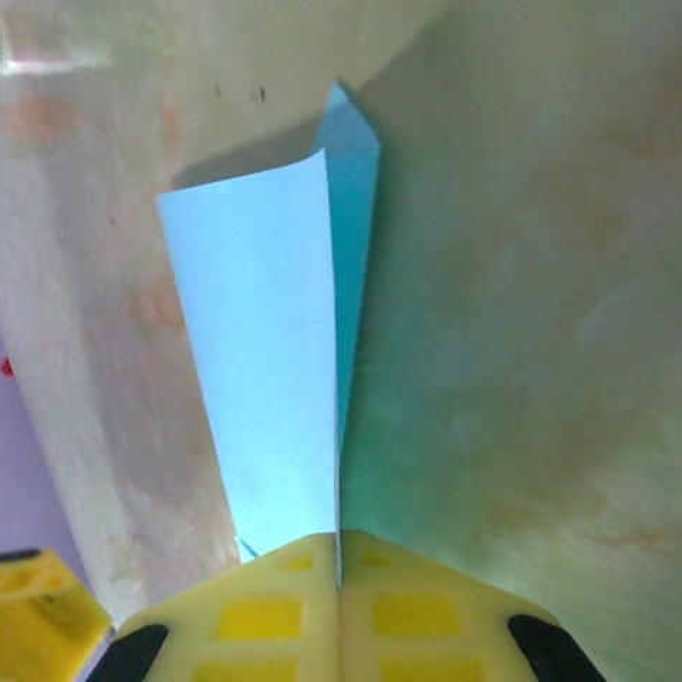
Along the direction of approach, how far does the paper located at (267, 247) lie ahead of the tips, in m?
0.041
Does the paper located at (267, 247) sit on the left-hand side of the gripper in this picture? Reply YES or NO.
YES
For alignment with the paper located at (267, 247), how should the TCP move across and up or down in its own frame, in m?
0.014 to the left, 0.042 up
